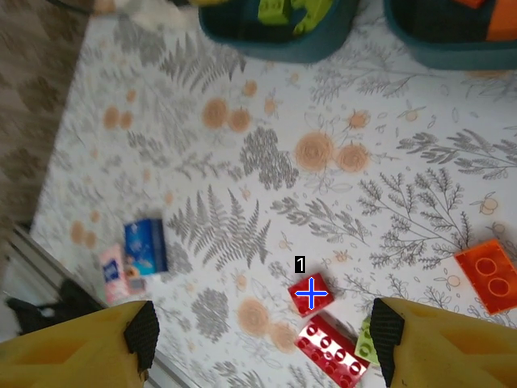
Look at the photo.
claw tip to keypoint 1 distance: 22.1 cm.
